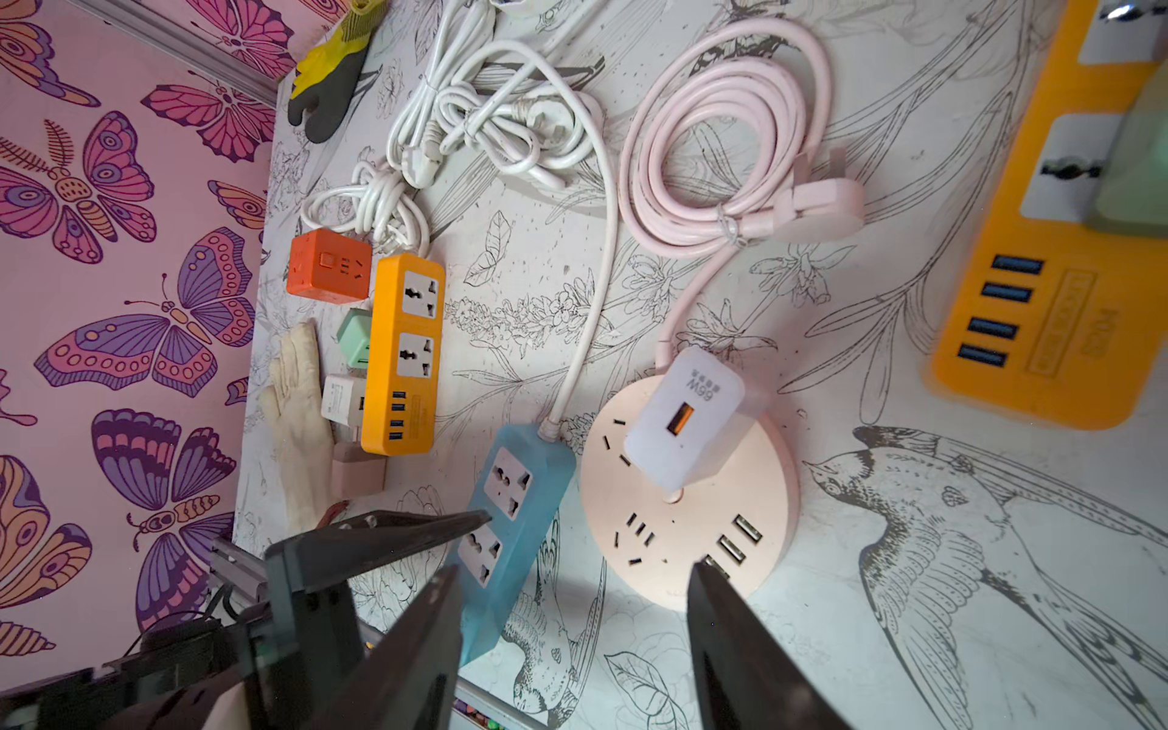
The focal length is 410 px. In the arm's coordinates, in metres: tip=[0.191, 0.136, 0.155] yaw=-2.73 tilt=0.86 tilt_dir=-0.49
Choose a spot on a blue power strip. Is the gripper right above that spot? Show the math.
Blue power strip: at (521, 488)
Spot straight below the gripper: (726, 513)
Error right in the picture ≈ -0.128 m
Error up in the picture ≈ 0.001 m
Picture right, in the arm's axes = (cos(yaw), sin(yaw)) = (cos(-2.73), sin(-2.73)) = (-0.916, -0.400)
Picture up, in the arm's axes = (-sin(yaw), cos(yaw)) = (0.400, -0.916)
Move = error right · picture right + error up · picture up = -0.128 · (-0.916, -0.400) + 0.001 · (0.400, -0.916) = (0.118, 0.050) m
New position = tip + move = (0.191, 0.136) + (0.118, 0.050) = (0.309, 0.186) m
Distance to move = √(0.118² + 0.050²) = 0.128 m
Lined up (within 0.02 m)? 0.128 ≥ 0.02, so no
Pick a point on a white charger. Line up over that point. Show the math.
White charger: at (703, 409)
Spot straight below the gripper: (726, 513)
Error right in the picture ≈ 0.008 m (measured in the arm's xy plane; from this camera angle, the point appears left of the landing spot)
Error up in the picture ≈ 0.043 m
Picture right, in the arm's axes = (cos(yaw), sin(yaw)) = (cos(-2.73), sin(-2.73)) = (-0.916, -0.400)
Picture up, in the arm's axes = (-sin(yaw), cos(yaw)) = (0.400, -0.916)
Move = error right · picture right + error up · picture up = 0.008 · (-0.916, -0.400) + 0.043 · (0.400, -0.916) = (0.010, -0.043) m
New position = tip + move = (0.191, 0.136) + (0.010, -0.043) = (0.201, 0.093) m
Distance to move = √(0.010² + (-0.043)²) = 0.044 m
Already lined up (within 0.02 m)? 0.044 ≥ 0.02, so no
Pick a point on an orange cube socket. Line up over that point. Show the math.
Orange cube socket: at (330, 264)
Spot straight below the gripper: (726, 513)
Error right in the picture ≈ -0.384 m
Error up in the picture ≈ 0.193 m
Picture right, in the arm's axes = (cos(yaw), sin(yaw)) = (cos(-2.73), sin(-2.73)) = (-0.916, -0.400)
Picture up, in the arm's axes = (-sin(yaw), cos(yaw)) = (0.400, -0.916)
Move = error right · picture right + error up · picture up = -0.384 · (-0.916, -0.400) + 0.193 · (0.400, -0.916) = (0.429, -0.023) m
New position = tip + move = (0.191, 0.136) + (0.429, -0.023) = (0.620, 0.113) m
Distance to move = √(0.429² + (-0.023)²) = 0.430 m
Already lined up (within 0.02 m)? 0.430 ≥ 0.02, so no
